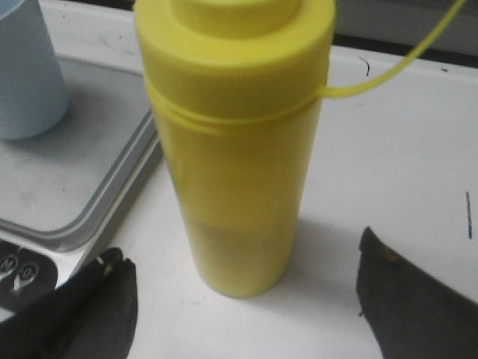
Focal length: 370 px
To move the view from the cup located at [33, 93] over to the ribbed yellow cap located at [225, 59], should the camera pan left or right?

right

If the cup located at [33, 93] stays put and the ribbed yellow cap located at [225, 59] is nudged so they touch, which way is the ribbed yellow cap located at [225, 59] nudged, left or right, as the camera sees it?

left

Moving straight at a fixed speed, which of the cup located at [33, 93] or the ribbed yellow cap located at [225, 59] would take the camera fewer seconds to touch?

the ribbed yellow cap

